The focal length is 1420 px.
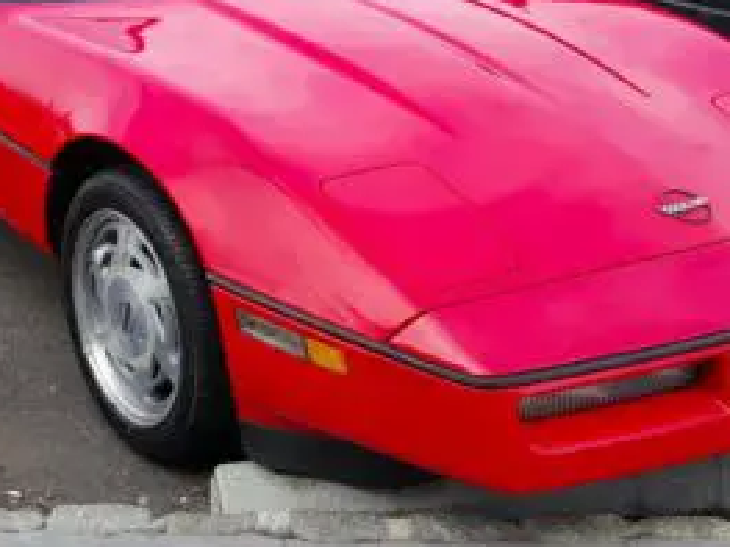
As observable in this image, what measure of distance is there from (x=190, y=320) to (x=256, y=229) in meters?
0.29

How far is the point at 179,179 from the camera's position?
316 cm

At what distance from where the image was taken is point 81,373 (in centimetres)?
384

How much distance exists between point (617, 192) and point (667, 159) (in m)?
0.22

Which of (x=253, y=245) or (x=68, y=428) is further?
(x=68, y=428)

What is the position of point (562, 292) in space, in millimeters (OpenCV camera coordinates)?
(392, 37, 2898)

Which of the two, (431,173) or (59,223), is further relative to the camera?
(59,223)

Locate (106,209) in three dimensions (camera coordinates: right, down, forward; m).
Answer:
(-0.62, -0.15, 3.40)

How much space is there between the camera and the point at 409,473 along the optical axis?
303 centimetres

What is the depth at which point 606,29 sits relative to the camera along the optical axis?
4.02 meters

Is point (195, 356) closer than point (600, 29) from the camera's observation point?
Yes

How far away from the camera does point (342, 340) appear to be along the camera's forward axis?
2850 millimetres

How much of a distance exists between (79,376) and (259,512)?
1.06 m

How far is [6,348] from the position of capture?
415cm

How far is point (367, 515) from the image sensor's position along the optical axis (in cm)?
316

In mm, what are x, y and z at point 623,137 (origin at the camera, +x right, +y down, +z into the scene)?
(598, -318, 3358)

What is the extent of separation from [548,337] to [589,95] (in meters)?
0.92

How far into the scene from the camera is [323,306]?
2.88 m

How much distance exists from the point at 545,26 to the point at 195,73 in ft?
3.54

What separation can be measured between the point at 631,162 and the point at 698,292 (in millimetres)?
417

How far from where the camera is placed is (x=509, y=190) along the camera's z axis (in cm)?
310
